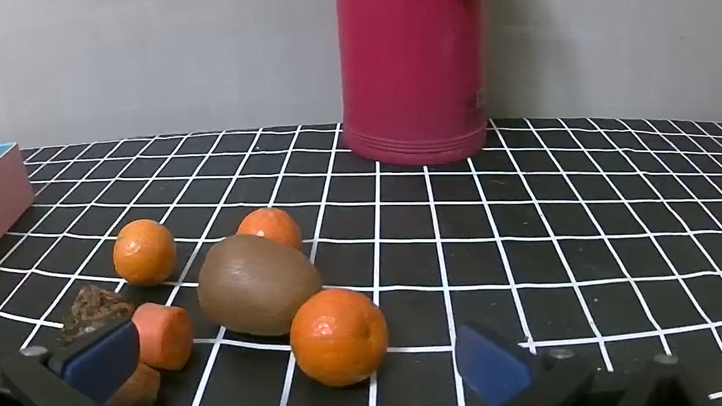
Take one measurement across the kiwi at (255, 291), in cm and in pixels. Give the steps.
Actual size ≈ 4.7 cm
Opposite edges: (241, 332), (274, 241)
Apparent size = √((274 - 241)² + (332 - 241)²) = 97 px
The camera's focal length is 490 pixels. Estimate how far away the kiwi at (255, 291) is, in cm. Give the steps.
Distance from the camera = focal length · actual size / apparent size = 490 · 4.7 / 97 = 23.7 cm
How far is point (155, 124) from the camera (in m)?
0.543
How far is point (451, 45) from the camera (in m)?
0.343
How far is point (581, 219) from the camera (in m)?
0.295
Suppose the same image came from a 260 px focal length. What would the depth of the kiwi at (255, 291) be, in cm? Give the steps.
Distance from the camera = focal length · actual size / apparent size = 260 · 4.7 / 97 = 12.6 cm
